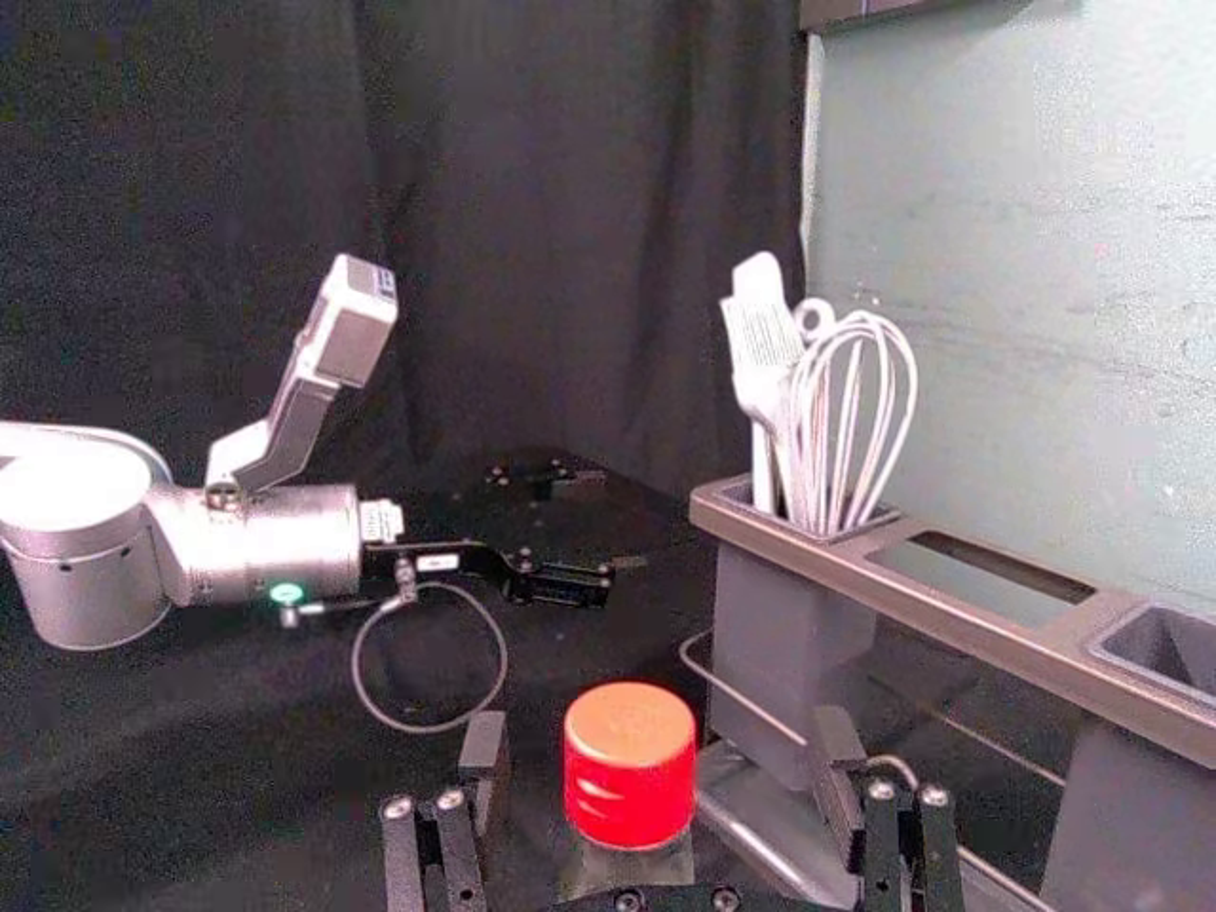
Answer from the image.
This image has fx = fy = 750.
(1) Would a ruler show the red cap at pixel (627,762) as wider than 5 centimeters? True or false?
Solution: False
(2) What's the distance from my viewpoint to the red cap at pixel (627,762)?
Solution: Around 151 millimeters
